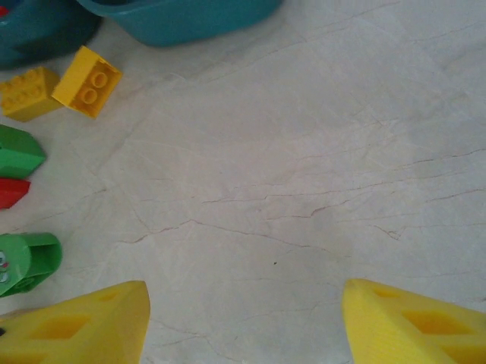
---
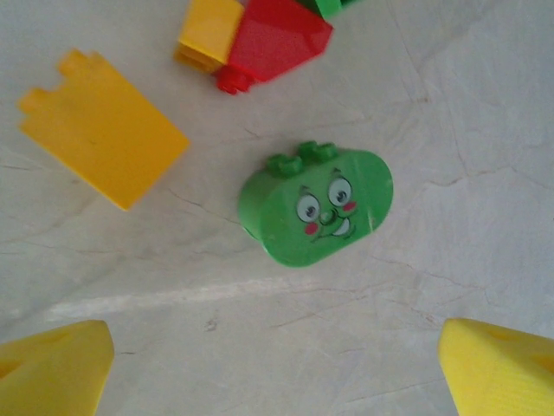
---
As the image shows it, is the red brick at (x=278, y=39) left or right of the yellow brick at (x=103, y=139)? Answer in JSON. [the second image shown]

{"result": "right"}

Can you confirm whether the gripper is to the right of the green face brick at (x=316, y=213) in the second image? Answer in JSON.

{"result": false}

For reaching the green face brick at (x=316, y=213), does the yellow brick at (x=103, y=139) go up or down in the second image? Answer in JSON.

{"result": "down"}

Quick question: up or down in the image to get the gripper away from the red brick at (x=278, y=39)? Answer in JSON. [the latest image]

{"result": "down"}

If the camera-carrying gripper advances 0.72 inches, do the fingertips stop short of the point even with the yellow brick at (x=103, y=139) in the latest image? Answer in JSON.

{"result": true}

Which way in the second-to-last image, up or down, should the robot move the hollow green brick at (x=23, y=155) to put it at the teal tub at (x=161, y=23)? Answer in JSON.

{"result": "up"}

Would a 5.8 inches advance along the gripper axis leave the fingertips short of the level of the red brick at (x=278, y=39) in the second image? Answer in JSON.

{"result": false}

